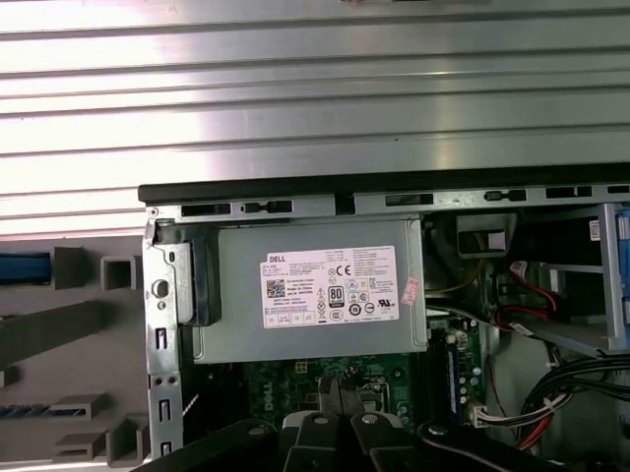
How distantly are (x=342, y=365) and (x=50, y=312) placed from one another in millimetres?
247

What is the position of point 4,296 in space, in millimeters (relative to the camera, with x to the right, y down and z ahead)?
(-293, 53, 363)

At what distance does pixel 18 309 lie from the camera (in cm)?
36.3

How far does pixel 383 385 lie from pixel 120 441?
237 mm

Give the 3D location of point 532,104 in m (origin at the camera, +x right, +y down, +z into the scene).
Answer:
(0.219, -0.137, 0.389)

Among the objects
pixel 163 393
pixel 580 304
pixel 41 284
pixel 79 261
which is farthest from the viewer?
pixel 79 261

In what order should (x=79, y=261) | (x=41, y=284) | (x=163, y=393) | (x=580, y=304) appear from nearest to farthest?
1. (x=163, y=393)
2. (x=580, y=304)
3. (x=41, y=284)
4. (x=79, y=261)

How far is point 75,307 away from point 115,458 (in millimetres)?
134

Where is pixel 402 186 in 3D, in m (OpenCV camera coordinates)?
(0.047, -0.030, 0.213)

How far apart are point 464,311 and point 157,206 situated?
0.927 ft

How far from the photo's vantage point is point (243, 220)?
21.3 centimetres

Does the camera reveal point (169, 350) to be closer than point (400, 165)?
Yes

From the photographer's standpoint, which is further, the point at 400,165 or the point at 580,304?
the point at 400,165

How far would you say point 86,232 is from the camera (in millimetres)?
376

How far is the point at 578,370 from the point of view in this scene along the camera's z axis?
30.3 cm

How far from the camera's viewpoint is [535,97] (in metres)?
0.389

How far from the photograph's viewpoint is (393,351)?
0.727 ft

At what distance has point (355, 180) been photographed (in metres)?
0.211

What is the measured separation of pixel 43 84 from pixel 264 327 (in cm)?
35.2

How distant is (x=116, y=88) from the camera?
38.1 centimetres

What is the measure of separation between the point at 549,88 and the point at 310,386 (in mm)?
377

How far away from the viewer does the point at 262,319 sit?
22.0cm

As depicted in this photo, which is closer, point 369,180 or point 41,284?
point 369,180
